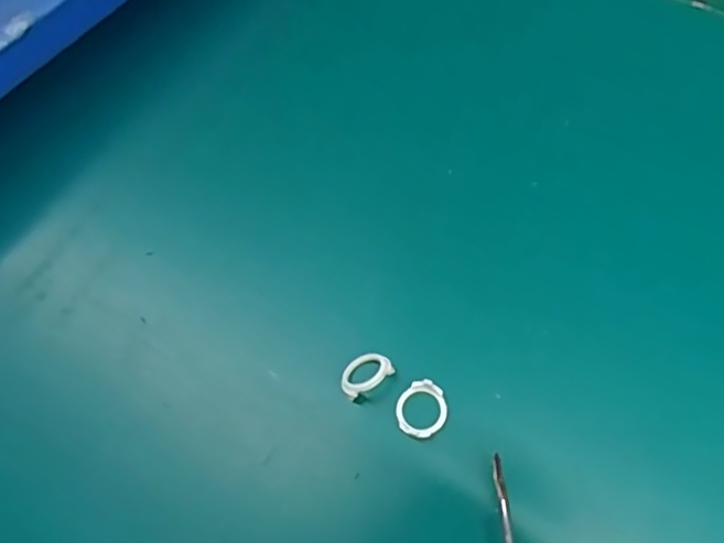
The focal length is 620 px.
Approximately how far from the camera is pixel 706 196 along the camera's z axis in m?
0.259

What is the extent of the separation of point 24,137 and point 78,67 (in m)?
0.036

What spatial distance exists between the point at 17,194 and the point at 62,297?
0.068 metres

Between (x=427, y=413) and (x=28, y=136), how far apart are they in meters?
0.198

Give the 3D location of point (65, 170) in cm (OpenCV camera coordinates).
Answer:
(-11.9, -4.1, 25.2)

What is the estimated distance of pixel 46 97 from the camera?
10.15 inches

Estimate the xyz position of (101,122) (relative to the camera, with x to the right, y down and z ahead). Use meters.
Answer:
(-0.107, -0.061, 0.256)

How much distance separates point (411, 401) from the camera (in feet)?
0.588

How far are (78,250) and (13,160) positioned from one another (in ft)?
0.224

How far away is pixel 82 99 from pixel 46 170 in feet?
0.106

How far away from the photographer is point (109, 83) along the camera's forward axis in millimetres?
259

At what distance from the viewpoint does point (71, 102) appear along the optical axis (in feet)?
0.841

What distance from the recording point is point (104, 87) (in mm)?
258

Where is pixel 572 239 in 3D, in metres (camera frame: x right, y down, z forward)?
(0.098, -0.015, 0.287)

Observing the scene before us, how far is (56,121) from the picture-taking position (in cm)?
25.6

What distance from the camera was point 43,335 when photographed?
207mm

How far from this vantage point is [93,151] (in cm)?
25.4

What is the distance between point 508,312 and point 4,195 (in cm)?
22.5
